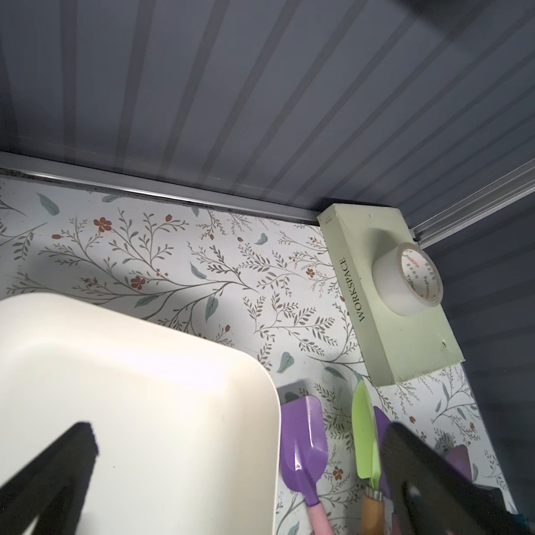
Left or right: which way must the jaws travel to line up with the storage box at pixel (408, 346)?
right
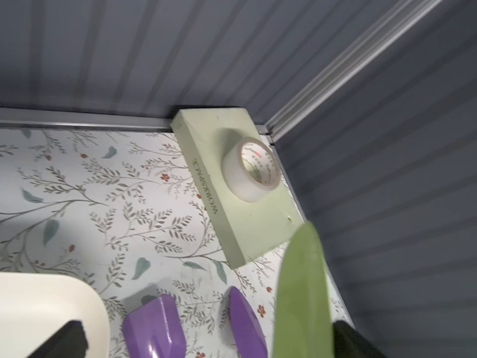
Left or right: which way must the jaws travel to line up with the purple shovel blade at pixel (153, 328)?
left
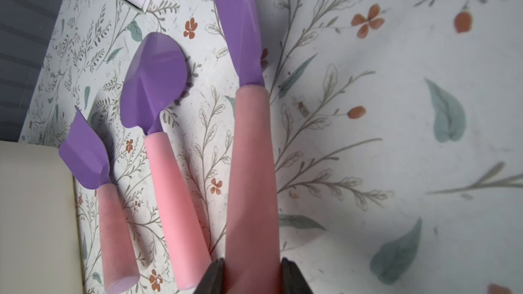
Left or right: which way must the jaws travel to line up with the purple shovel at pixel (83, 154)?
left
